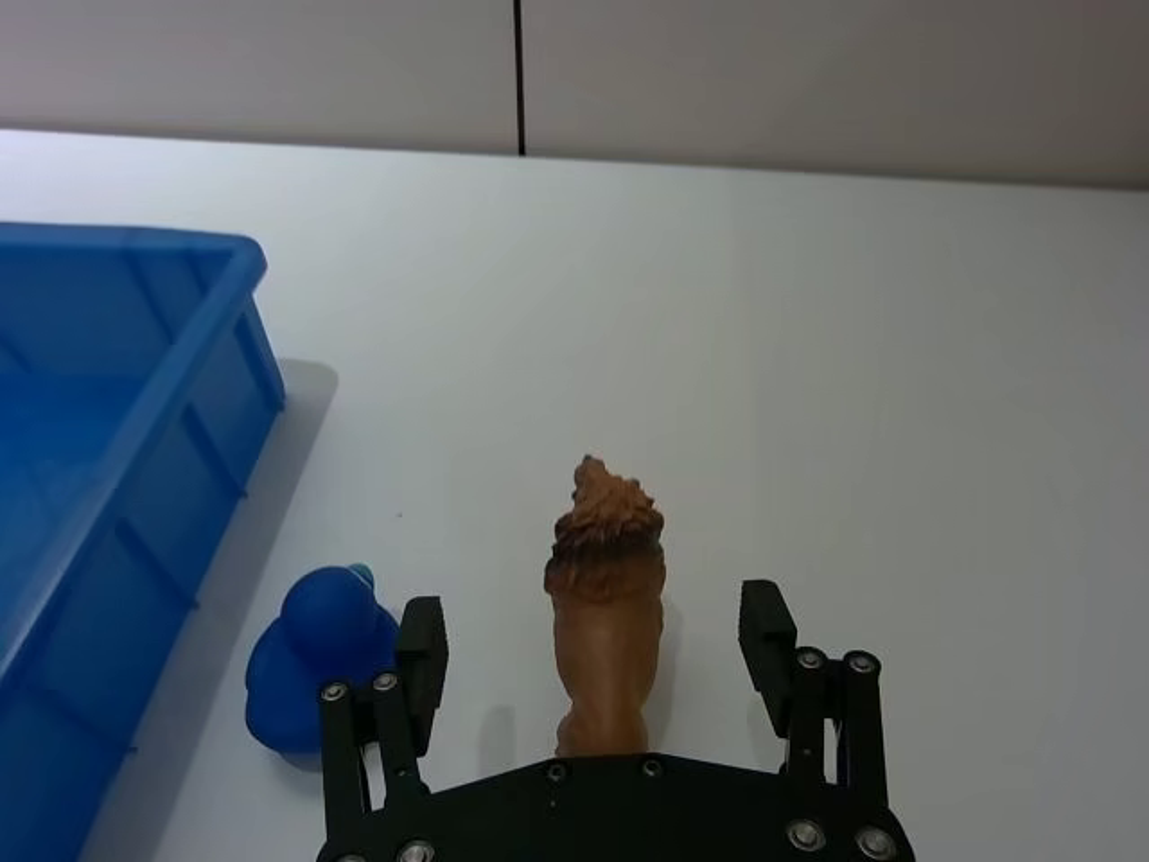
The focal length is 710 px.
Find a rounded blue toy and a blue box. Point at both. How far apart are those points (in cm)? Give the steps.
Rounded blue toy: at (333, 633), depth: about 19.4 cm
Blue box: at (140, 439), depth: about 20.2 cm
Gap in the image plane: about 7.9 cm
Depth gap = 20.2 - 19.4 = 0.8 cm
Straight-line distance = sqrt(gap in the image plane^2 + depth gap^2) = sqrt(7.9^2 + 0.8^2) = 7.9 cm
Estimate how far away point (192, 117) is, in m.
0.467
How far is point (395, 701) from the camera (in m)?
0.143
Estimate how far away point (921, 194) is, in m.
0.436
